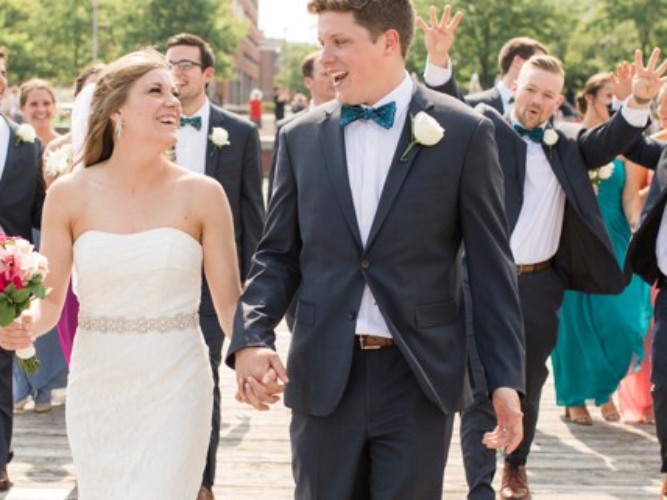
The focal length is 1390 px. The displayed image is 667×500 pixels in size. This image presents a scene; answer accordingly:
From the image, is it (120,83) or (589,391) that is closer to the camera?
(120,83)

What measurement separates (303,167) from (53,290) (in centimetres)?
101

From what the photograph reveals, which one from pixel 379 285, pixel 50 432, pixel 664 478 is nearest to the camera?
pixel 379 285

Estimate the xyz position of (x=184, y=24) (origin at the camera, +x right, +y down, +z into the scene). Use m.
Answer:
(-7.57, -11.43, 71.03)

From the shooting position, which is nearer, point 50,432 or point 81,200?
point 81,200

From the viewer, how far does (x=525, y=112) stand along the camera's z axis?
23.4 feet

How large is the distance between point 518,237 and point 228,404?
3745 millimetres

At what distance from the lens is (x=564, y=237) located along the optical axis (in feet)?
23.1

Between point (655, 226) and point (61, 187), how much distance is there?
369 centimetres

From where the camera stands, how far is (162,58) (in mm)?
4394

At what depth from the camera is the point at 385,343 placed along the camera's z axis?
13.0 ft

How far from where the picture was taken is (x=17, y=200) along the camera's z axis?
7.23m

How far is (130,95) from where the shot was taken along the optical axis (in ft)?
13.9

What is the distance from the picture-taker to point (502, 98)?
8065mm

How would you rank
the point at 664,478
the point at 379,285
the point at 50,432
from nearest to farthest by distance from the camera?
the point at 379,285 → the point at 664,478 → the point at 50,432

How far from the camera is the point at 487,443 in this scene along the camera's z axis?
3.88m

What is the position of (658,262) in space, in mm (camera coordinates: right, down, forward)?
(1629, 66, 7056)

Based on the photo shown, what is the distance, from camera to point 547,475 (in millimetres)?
7882

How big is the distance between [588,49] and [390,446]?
65495mm

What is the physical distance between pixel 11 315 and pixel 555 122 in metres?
3.83

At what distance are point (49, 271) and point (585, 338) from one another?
17.5ft

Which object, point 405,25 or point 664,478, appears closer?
point 405,25

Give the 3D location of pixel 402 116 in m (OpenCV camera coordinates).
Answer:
(0.20, -0.38, 4.02)
